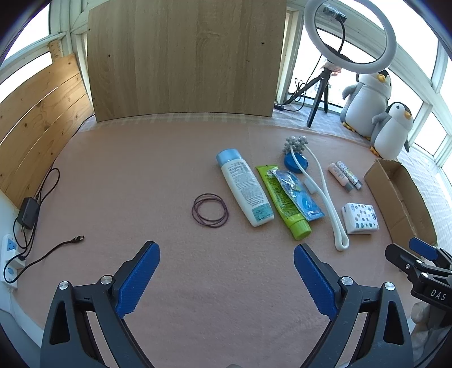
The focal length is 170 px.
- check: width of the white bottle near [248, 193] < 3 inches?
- yes
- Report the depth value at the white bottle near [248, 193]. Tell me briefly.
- Maybe 10 inches.
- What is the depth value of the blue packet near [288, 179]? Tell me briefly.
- Roughly 11 inches from the viewpoint.
